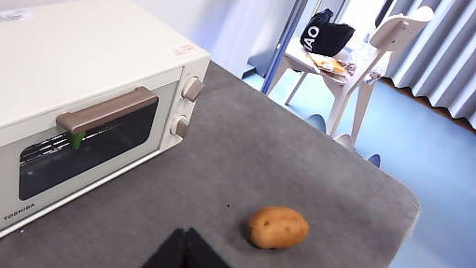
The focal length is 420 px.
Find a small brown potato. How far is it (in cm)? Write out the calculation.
Position in the image: (277, 227)
Edges: (248, 227), (308, 227)
Apparent size = 308 - 248 = 60 px
Real size ≈ 9.0 cm
Distance from the camera = focal length × real size / apparent size = 420 × 9.0 / 60 = 63.0 cm
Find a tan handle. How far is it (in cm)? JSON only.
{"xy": [78, 121], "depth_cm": 45.8}
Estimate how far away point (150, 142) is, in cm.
67.1
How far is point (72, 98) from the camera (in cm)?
46.5
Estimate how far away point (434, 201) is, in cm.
220.2
